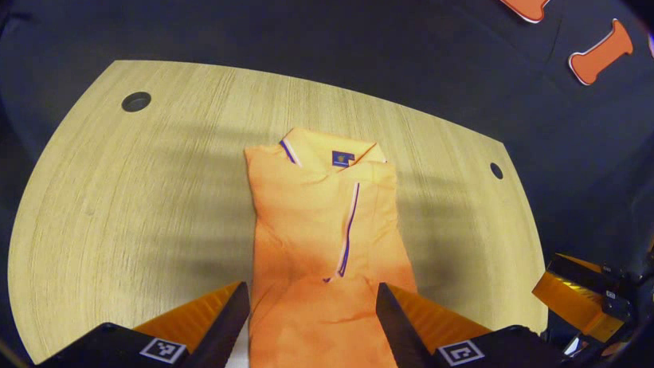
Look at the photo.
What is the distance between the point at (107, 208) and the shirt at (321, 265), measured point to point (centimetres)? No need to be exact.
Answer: About 31 centimetres.
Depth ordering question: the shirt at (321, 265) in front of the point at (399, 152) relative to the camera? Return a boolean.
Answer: True
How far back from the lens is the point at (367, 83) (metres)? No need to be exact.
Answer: About 0.51 metres.
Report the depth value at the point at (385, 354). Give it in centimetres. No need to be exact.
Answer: About 26 centimetres.
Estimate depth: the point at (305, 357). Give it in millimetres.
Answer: About 238 millimetres.
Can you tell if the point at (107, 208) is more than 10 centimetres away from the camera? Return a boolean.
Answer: True
